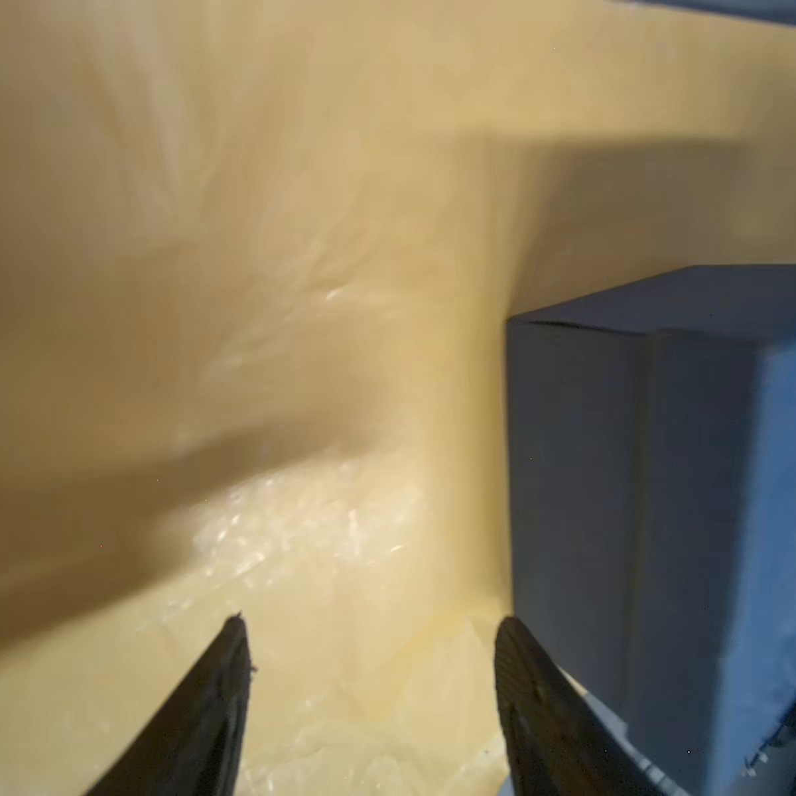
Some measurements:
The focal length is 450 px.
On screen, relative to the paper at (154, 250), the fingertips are lower.
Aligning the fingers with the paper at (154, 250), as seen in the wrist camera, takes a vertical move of 2.8 in up.
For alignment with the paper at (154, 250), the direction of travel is left.
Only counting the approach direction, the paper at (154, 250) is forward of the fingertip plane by 1.4 in.
